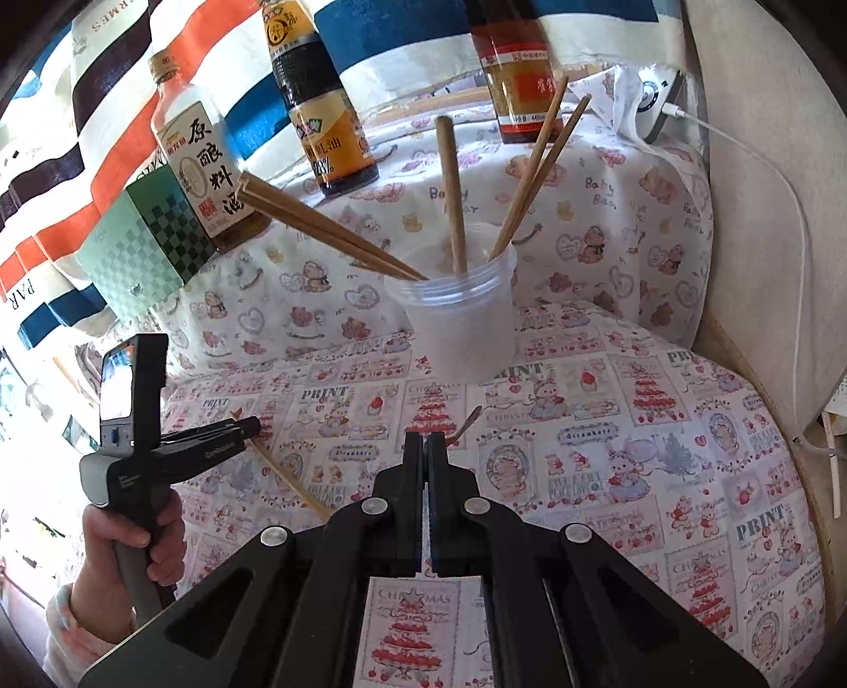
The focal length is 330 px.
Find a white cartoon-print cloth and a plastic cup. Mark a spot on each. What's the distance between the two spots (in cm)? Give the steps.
White cartoon-print cloth: pixel (615, 233), depth ≈ 23.4 cm
Plastic cup: pixel (463, 318), depth ≈ 21.5 cm
Difference across the image ≈ 16.5 cm
Depth difference = 23.4 − 21.5 = 1.9 cm
Straight-line distance = √(difference across the image² + depth difference²) = √(16.5² + 1.9²) = 16.6 cm
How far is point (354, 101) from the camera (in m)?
0.20
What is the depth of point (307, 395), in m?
0.31
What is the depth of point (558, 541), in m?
0.07
